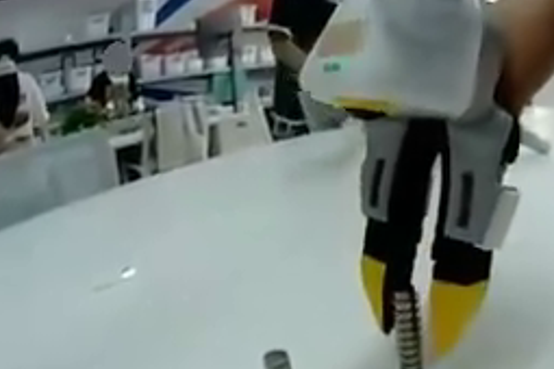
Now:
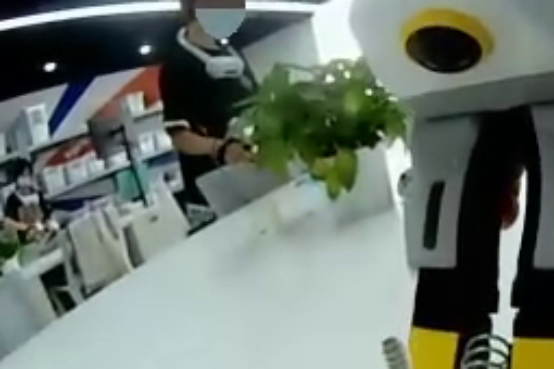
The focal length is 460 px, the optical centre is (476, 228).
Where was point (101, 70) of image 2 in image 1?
out of view
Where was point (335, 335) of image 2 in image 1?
hidden
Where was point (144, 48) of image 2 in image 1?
out of view
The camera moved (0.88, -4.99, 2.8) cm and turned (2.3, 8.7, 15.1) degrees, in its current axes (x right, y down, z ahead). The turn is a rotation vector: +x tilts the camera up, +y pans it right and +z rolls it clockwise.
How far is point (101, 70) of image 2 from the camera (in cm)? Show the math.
In image 1: out of view, so can't triangulate
Estimated depth ~ 350.3 cm
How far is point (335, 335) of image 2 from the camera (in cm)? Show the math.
In image 1: hidden, so can't triangulate
Estimated depth ~ 43.2 cm
